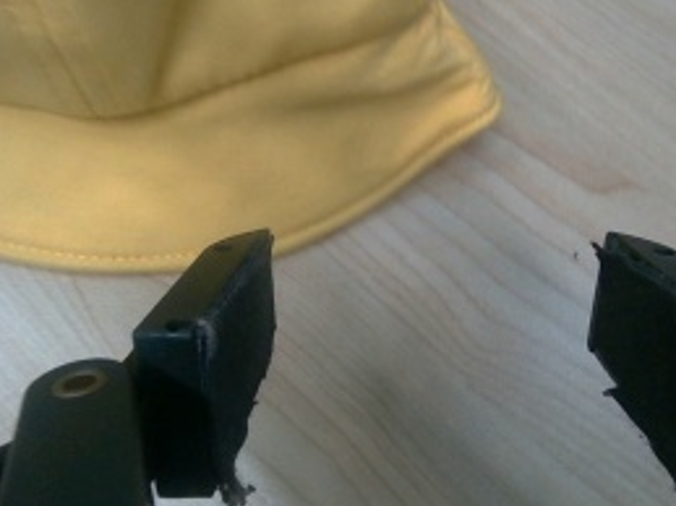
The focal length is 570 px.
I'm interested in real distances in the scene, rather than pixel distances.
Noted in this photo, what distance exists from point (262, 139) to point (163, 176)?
28mm

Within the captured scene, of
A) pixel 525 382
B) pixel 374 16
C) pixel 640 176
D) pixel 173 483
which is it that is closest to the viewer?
pixel 173 483

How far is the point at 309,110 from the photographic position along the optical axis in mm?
147

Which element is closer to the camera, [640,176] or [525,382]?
[525,382]

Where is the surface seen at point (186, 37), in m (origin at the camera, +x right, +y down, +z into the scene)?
(-0.034, -0.049, 0.132)

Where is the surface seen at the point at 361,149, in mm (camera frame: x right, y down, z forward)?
(7, -28, 156)

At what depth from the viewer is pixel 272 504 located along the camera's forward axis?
14.6cm

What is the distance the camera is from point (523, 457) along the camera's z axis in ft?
0.494

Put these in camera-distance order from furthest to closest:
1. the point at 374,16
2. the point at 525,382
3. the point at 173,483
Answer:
the point at 525,382
the point at 374,16
the point at 173,483

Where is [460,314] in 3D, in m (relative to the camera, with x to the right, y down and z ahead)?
(0.035, 0.018, 0.161)

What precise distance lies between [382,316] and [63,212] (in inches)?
3.58

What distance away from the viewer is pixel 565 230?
0.170 meters

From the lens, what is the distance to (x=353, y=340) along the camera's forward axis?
0.159 meters

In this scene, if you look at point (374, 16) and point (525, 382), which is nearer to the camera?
point (374, 16)

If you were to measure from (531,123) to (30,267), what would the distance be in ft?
0.514

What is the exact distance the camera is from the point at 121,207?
15.6 centimetres

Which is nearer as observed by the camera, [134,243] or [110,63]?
[110,63]

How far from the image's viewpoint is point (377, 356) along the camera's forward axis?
0.517ft

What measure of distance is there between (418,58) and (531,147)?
0.059m

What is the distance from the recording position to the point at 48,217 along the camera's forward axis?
0.158 m

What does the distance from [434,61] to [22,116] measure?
11.0 cm

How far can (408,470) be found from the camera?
0.149 meters
